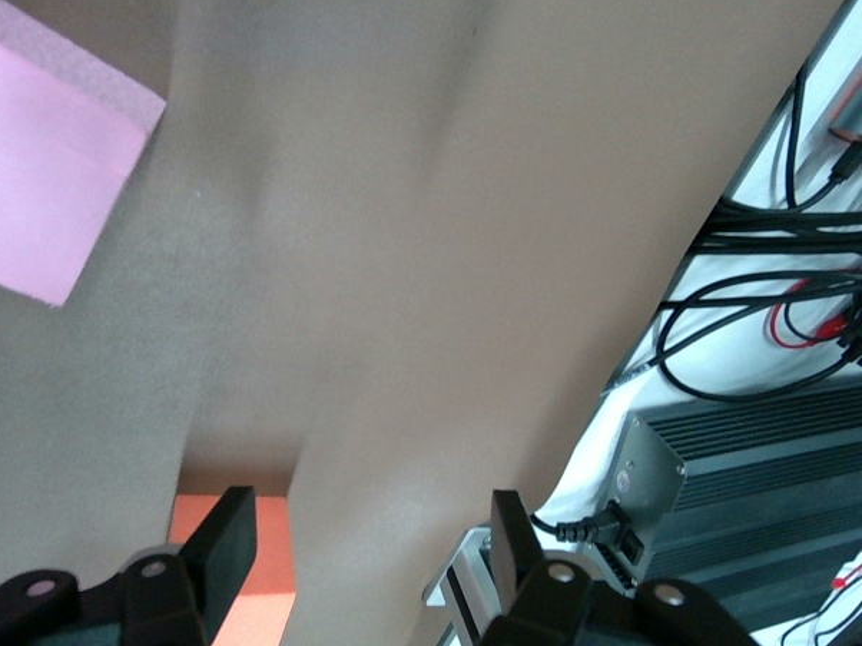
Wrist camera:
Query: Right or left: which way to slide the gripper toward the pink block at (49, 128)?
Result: left
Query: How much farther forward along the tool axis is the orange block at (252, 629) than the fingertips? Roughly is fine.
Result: 10 centimeters
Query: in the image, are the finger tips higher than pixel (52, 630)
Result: yes
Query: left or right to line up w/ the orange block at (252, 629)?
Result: left
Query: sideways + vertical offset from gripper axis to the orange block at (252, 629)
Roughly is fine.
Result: left by 7 centimeters / down by 10 centimeters
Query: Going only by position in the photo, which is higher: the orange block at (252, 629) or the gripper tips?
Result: the gripper tips
